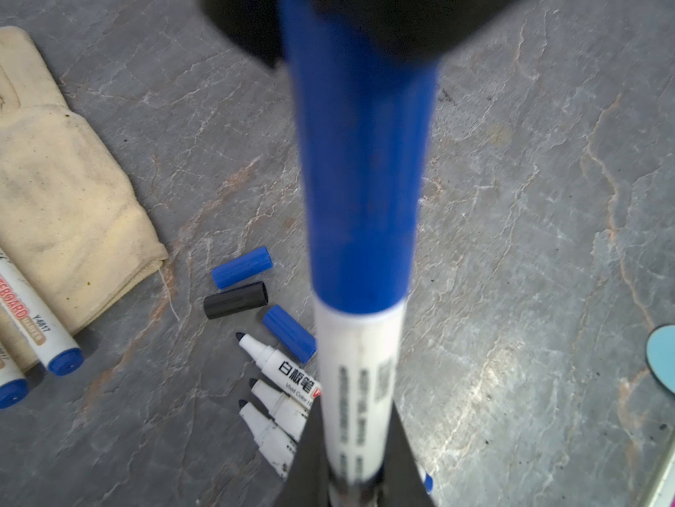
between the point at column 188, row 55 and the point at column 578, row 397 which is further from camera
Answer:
Of the point at column 188, row 55 and the point at column 578, row 397, the one with the larger depth is the point at column 188, row 55.
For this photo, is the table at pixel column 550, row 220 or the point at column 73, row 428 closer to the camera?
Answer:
In the depth comparison of the table at pixel column 550, row 220 and the point at column 73, row 428, the closer one is the point at column 73, row 428.
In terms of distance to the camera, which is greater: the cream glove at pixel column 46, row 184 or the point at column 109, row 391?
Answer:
Between the cream glove at pixel column 46, row 184 and the point at column 109, row 391, the greater distance from the camera belongs to the cream glove at pixel column 46, row 184.
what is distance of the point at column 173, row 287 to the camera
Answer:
Looking through the camera, the point at column 173, row 287 is about 18.0 cm away.
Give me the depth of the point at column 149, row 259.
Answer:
Along the camera's viewing axis, the point at column 149, row 259 is 17.0 cm out.
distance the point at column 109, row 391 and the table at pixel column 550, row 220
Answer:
The estimated distance from the table at pixel column 550, row 220 to the point at column 109, row 391 is 29.7 cm.
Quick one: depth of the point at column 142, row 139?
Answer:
The picture puts the point at column 142, row 139 at a depth of 21.3 cm.
